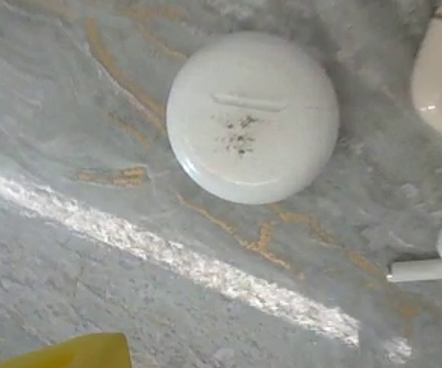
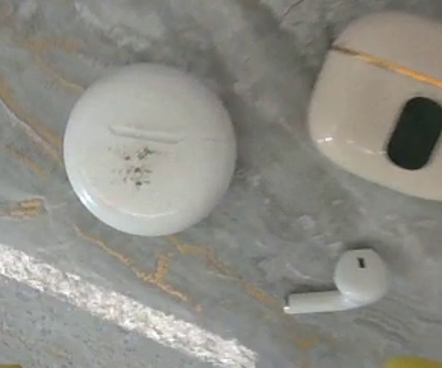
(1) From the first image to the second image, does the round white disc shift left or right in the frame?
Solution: Left
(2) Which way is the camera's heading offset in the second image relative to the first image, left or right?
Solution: Right
